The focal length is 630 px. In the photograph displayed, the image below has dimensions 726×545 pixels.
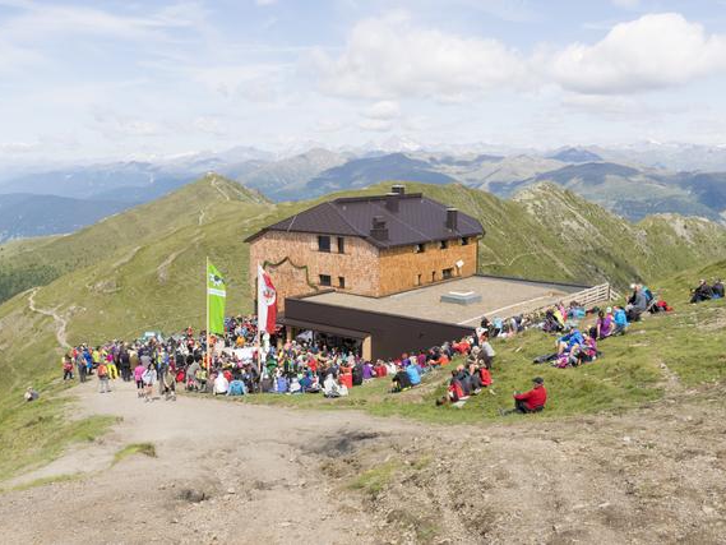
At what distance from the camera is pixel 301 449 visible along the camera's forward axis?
2205cm

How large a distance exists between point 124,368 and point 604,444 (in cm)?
3382

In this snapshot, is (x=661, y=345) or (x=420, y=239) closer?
(x=661, y=345)

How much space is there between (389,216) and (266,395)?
30033 millimetres

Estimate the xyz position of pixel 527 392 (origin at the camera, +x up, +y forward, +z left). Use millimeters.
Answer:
(-4323, 22579, -5934)

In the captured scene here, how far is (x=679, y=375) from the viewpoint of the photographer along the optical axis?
2153cm

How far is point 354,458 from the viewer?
20.0 metres

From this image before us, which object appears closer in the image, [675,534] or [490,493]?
[675,534]

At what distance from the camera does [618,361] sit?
2408cm

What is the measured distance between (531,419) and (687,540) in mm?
9647

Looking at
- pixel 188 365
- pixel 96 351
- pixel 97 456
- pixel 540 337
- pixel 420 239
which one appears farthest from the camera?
pixel 420 239

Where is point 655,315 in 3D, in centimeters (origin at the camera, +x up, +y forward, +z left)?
(-226, 3244, -1521)

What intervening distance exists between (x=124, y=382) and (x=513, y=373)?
26904 mm

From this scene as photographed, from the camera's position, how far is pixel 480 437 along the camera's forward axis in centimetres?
1883

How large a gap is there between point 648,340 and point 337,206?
37.5 meters

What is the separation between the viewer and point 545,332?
3312 cm

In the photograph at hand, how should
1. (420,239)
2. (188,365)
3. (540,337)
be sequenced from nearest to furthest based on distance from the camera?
(540,337) → (188,365) → (420,239)

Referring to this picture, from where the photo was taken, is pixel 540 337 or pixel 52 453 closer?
pixel 52 453

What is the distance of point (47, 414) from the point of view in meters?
33.5

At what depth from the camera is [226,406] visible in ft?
102

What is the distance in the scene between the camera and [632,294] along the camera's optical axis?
3361cm

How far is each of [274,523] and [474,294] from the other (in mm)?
36371

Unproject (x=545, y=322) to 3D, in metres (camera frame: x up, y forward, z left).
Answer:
(-2.78, 34.92, -10.18)
